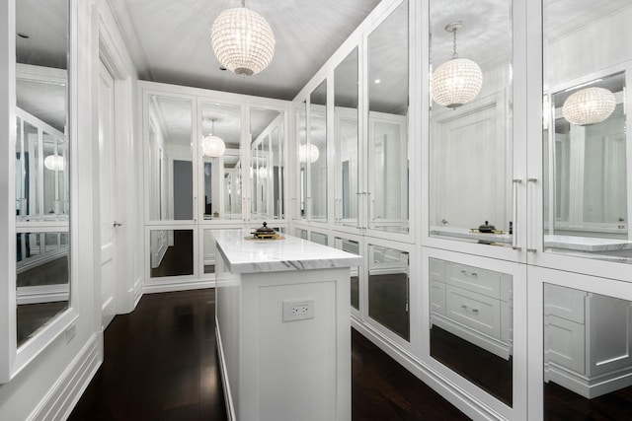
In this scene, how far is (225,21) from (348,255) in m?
1.79

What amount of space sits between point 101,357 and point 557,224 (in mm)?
2998

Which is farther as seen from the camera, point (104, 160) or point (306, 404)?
point (104, 160)

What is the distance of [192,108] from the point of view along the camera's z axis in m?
4.32

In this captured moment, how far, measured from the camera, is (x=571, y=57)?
1.25 metres

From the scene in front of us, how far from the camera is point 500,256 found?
5.13ft

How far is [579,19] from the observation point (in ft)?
3.99

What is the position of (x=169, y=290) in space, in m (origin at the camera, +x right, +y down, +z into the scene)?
(-1.99, 1.09, 4.21)

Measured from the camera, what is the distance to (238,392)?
1.34 metres

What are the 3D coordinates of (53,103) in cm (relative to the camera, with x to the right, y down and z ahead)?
(-140, -57, 165)

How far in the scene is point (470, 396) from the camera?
172 centimetres

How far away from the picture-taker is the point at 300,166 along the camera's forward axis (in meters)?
4.48

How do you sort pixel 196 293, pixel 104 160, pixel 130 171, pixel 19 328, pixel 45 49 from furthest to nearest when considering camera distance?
pixel 196 293 > pixel 130 171 > pixel 104 160 > pixel 45 49 > pixel 19 328

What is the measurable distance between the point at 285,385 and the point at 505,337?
111 cm

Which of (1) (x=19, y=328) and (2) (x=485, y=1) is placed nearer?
(1) (x=19, y=328)

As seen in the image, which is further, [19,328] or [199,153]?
[199,153]

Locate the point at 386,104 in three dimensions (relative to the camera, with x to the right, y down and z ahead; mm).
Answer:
(572, -864, 2512)

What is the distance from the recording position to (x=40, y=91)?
1510 millimetres

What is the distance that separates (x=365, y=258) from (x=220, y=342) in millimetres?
1380

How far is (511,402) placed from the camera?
151 centimetres

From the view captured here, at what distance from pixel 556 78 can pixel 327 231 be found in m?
2.57

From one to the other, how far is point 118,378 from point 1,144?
171 cm

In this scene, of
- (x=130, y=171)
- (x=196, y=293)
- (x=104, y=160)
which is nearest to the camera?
(x=104, y=160)
